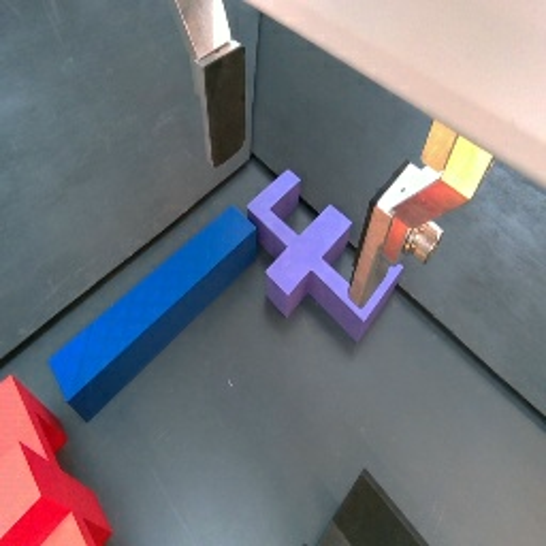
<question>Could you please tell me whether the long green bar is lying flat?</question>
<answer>It's lying flat, but it's blue, not green.</answer>
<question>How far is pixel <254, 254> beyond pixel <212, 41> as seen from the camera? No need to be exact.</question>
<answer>0.24 metres</answer>
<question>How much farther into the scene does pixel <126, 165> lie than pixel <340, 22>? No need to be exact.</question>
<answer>0.29 metres</answer>
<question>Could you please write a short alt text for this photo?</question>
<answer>Brightly coloured blocks lie on a dark grey surface between two dark walls, with gripper parts in view.</answer>
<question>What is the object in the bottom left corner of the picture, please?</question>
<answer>A red angular block, partly cut off.</answer>
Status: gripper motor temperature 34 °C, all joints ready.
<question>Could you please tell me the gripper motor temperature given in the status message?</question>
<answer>The gripper motor temperature is 34 °C.</answer>
